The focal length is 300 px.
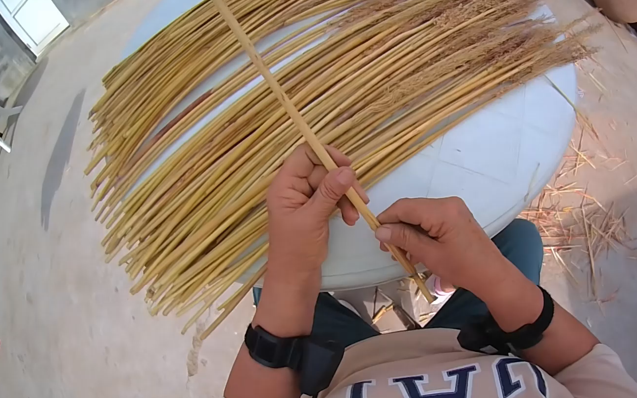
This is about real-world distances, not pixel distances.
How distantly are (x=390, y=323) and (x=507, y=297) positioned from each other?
78.7 cm

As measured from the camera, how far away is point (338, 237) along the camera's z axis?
0.296 metres

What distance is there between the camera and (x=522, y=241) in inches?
18.24

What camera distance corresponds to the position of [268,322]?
0.261 meters

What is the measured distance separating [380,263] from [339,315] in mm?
256

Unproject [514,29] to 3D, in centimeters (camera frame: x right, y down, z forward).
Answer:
(29.7, -28.4, 35.2)

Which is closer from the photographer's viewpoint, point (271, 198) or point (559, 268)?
point (271, 198)

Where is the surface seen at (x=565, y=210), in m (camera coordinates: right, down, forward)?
(0.969, 0.035, 0.898)

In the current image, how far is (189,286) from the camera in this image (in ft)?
1.026

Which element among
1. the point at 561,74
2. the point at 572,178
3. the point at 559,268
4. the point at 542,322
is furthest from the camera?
the point at 572,178

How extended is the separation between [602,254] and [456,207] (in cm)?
122.7

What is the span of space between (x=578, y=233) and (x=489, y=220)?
1030mm

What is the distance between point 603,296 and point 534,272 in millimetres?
870

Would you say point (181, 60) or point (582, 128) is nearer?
point (181, 60)

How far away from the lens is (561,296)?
2.700ft

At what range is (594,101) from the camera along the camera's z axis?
103.8cm

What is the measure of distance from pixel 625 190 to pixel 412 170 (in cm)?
144.5

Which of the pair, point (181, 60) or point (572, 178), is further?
point (572, 178)

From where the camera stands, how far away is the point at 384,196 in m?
0.326

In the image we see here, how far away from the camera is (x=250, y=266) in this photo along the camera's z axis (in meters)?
0.322

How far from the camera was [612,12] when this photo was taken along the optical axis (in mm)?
1249

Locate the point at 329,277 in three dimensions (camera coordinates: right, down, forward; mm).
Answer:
(10, 82, 307)

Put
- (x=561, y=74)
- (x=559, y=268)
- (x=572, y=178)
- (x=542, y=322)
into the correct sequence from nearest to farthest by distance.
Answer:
(x=542, y=322)
(x=561, y=74)
(x=559, y=268)
(x=572, y=178)
